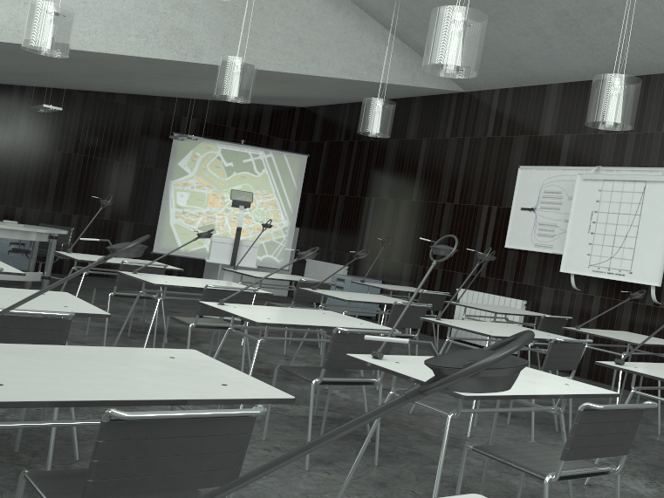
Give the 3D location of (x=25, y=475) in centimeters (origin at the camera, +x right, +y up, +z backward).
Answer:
(-78, -58, -203)

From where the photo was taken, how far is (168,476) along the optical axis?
71.3 inches

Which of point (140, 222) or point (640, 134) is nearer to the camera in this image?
point (640, 134)

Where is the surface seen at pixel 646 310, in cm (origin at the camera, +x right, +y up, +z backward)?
(313, -62, -757)

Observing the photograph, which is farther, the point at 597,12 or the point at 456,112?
the point at 456,112

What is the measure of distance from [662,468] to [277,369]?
8.14ft

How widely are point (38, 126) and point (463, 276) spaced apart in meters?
6.28

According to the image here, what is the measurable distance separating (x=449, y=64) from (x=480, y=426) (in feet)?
7.81

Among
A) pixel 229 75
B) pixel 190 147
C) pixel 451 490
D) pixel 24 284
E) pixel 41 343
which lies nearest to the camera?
pixel 41 343

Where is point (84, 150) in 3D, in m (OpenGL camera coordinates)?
(-3.60, 1.44, -11.44)

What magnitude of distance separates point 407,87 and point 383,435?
6.17 m

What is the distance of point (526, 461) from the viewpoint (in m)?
2.80

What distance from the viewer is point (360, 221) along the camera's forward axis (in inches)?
457

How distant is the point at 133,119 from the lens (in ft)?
38.7

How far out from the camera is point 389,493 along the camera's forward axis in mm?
3548

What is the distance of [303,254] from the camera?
4380 millimetres

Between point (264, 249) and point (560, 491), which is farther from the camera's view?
point (264, 249)

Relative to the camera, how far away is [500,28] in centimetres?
824

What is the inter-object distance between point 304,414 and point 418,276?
5.76 m

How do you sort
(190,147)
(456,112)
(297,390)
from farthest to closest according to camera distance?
(190,147) > (456,112) > (297,390)

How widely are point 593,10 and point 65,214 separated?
306 inches

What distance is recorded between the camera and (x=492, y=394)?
2.67 metres

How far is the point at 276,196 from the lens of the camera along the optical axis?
11.8 meters
